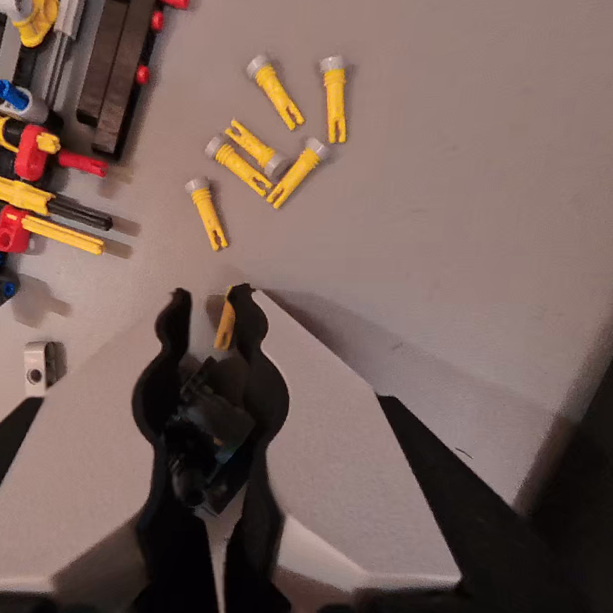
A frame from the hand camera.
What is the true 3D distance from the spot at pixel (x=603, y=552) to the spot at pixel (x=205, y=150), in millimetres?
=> ~153 millimetres
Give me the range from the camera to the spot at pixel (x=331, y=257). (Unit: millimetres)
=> It's 156 millimetres away.
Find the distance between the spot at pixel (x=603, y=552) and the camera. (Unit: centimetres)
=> The depth is 13 centimetres.
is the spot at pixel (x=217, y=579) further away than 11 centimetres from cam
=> Yes
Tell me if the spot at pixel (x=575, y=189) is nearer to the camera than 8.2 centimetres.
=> No
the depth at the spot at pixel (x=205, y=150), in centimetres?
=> Around 15 centimetres.
